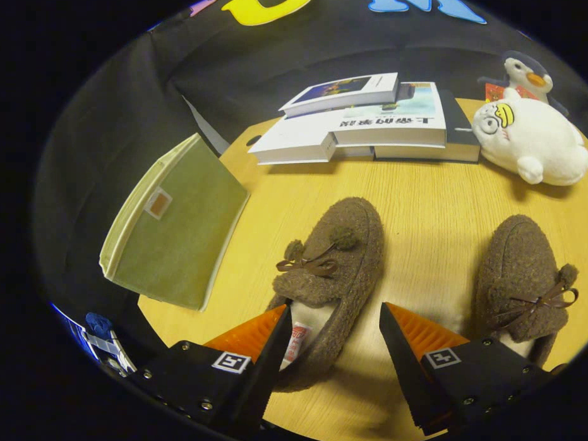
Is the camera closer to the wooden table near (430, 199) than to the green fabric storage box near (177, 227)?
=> yes
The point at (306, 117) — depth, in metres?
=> 0.350 metres
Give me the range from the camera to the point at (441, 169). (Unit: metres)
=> 0.233 metres
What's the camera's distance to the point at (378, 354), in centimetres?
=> 14.5 centimetres
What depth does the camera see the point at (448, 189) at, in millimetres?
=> 210 millimetres
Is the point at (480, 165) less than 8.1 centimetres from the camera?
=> no
